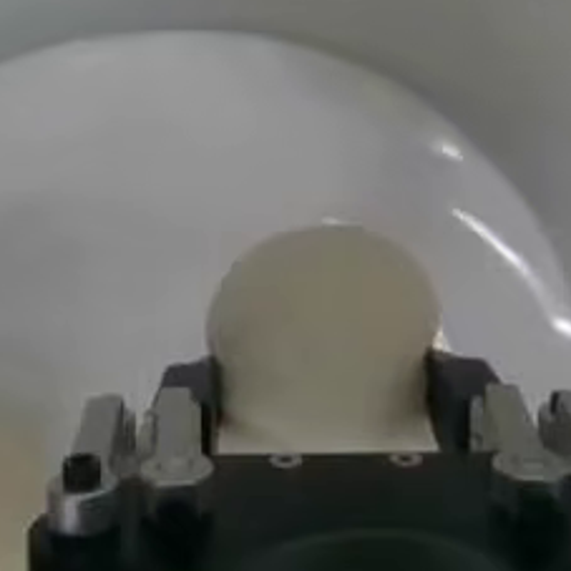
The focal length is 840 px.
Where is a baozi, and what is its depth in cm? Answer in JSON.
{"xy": [325, 325], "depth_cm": 22.6}
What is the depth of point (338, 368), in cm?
22.2
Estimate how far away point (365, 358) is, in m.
0.224
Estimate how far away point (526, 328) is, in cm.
31.6
